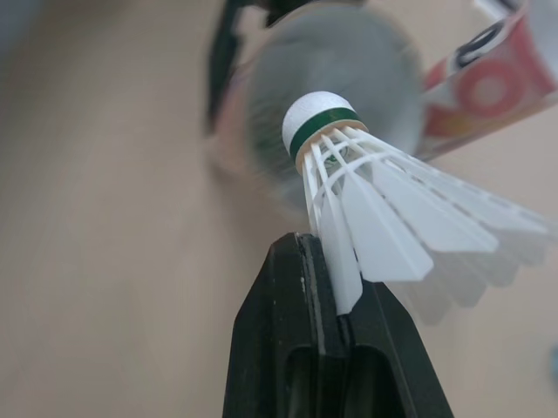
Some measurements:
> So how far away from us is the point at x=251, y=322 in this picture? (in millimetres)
63 mm
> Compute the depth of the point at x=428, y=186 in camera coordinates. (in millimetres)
82 mm
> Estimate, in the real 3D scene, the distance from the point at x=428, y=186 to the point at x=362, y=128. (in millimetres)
39 mm
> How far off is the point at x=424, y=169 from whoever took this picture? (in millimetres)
92 mm
